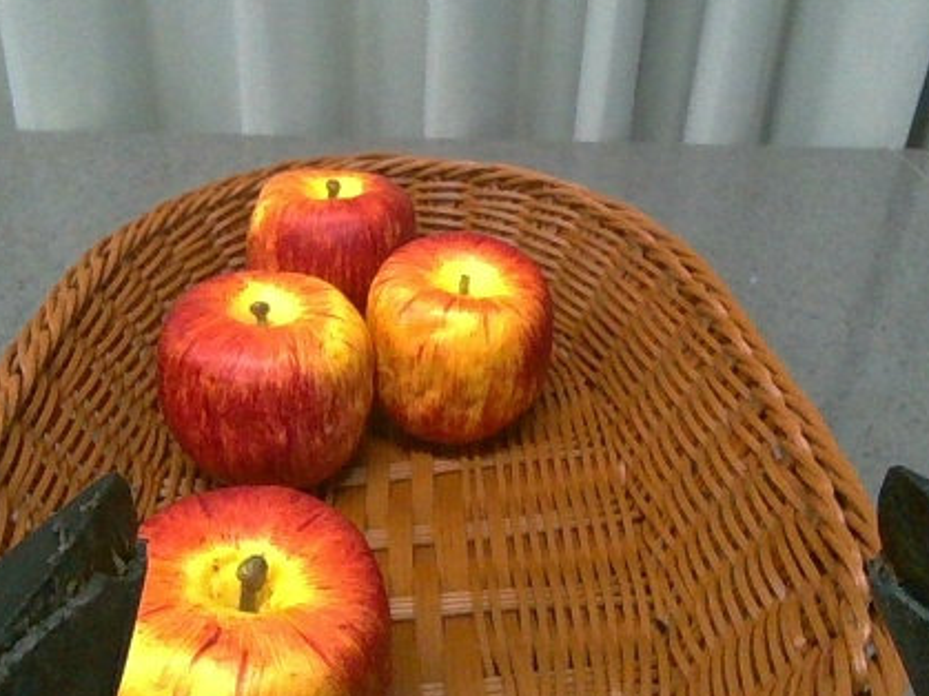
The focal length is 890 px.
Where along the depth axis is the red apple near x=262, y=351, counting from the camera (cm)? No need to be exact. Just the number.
26

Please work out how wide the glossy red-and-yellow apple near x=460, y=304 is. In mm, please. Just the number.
61

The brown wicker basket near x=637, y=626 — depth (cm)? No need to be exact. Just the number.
25

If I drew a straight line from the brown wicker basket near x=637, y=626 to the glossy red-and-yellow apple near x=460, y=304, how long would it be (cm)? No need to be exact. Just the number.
11

